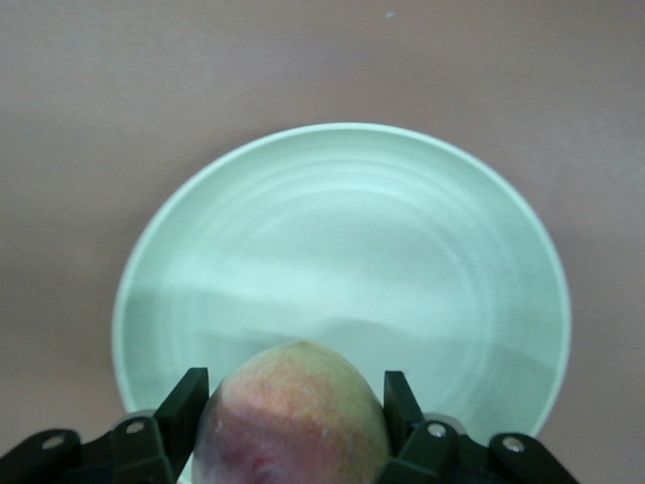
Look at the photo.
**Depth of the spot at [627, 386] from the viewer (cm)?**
24.1 centimeters

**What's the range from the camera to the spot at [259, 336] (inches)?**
8.5 inches

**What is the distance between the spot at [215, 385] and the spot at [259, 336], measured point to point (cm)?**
3.8 centimeters

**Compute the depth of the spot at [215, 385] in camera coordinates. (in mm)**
218 millimeters

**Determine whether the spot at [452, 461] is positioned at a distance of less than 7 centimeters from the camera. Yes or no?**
No

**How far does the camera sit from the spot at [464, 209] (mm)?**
203 millimeters

